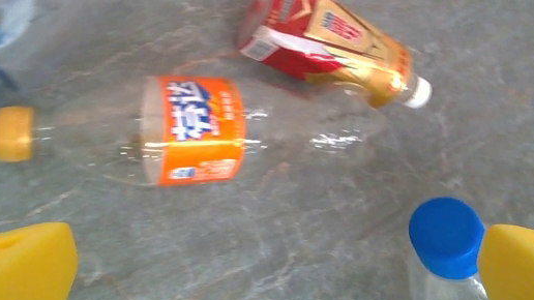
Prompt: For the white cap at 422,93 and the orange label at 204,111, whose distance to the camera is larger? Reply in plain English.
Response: The white cap, I'd say.

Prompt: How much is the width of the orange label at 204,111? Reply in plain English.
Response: 4.8 centimetres or so.

